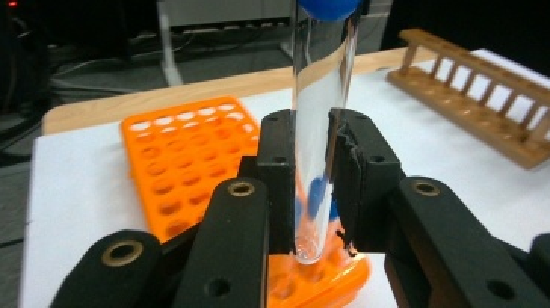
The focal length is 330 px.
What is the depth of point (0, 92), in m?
1.172
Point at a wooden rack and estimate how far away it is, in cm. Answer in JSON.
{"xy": [452, 92], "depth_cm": 49.8}
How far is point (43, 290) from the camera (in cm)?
23.5
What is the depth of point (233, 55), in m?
2.042
